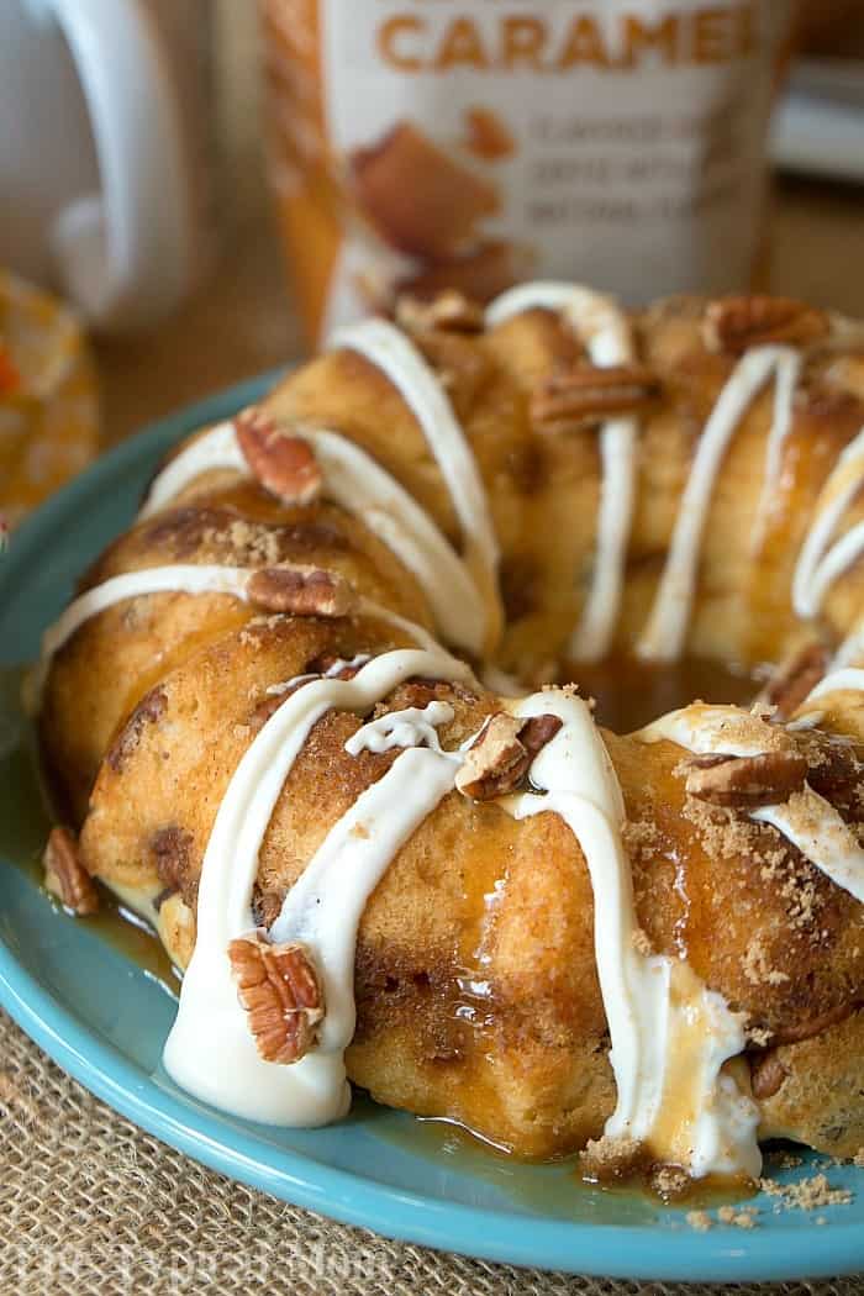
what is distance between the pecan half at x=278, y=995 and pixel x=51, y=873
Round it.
about 9 centimetres
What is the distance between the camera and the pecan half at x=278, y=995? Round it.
about 50 centimetres
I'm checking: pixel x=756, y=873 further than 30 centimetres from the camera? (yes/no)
yes
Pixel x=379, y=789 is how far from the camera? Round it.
about 52 centimetres
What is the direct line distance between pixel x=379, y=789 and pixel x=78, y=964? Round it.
about 8 centimetres
